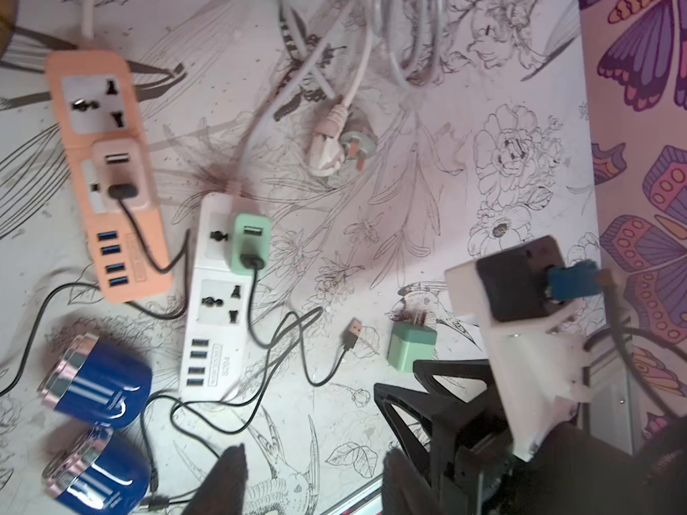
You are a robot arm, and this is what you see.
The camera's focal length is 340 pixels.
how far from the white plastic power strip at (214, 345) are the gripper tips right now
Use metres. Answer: Roughly 0.204 metres.
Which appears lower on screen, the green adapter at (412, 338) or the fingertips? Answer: In the 2D image, the fingertips appear lower than the green adapter at (412, 338).
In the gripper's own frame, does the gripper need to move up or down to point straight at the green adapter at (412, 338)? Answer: To aim directly at the green adapter at (412, 338), the end effector must shift, in its own frame, down.
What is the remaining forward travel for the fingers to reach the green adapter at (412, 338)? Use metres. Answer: I'd say 0.226 metres.
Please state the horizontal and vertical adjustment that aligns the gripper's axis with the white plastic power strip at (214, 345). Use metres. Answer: The gripper should go 0.083 metres left and 0.089 metres down.
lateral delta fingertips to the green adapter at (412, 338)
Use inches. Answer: Roughly 3.9 inches right.
